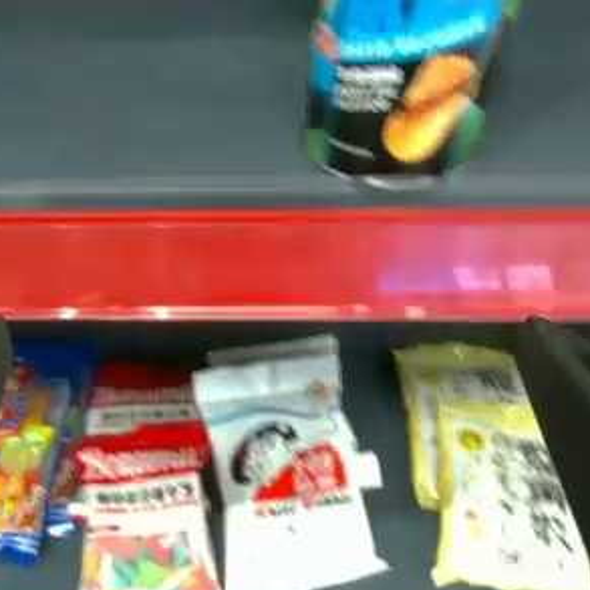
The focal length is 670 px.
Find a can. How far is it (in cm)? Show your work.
Pixel: (401, 51)
Edge pixels: (310, 82), (481, 95)
Apparent size = sqrt((481 - 310)^2 + (95 - 82)^2) = 171 px
Actual size ≈ 5.7 cm
Depth = focal length * actual size / apparent size = 670 * 5.7 / 171 = 22.3 cm
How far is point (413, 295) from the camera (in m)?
0.24
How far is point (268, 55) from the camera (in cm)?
31.8
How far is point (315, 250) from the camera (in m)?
0.24
